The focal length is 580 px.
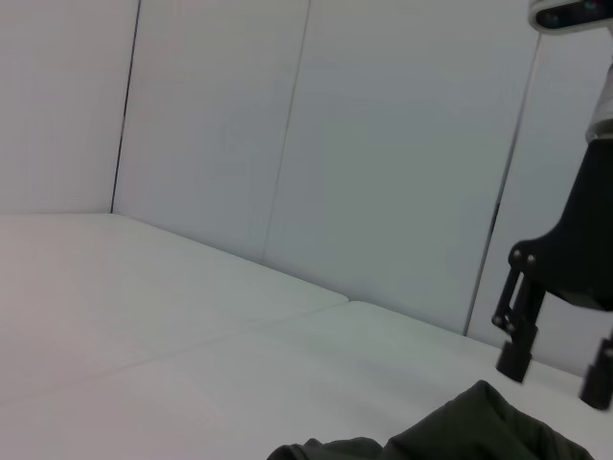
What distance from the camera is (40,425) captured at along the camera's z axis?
425 millimetres

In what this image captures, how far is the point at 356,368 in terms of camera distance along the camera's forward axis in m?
0.65

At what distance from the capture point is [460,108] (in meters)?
0.84

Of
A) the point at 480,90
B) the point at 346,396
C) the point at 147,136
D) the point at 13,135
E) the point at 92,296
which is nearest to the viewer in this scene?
the point at 346,396

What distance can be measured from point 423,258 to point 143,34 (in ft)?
2.25

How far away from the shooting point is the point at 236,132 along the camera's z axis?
1.04 meters

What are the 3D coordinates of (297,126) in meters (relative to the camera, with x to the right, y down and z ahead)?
(-0.004, -0.180, 0.981)

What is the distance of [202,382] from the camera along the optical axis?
21.20 inches

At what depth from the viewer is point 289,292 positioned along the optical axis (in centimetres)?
89.6

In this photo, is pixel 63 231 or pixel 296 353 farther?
pixel 63 231

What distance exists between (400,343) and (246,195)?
0.42 meters

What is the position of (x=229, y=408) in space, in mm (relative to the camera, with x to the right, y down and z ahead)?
(-60, 149, 499)

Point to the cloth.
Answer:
[479,425]

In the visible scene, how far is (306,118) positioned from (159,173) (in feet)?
1.10

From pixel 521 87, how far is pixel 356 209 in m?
0.30

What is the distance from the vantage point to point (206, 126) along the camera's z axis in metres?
1.07

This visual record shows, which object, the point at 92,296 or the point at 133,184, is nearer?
the point at 92,296

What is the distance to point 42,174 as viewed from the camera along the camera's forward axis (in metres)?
1.04
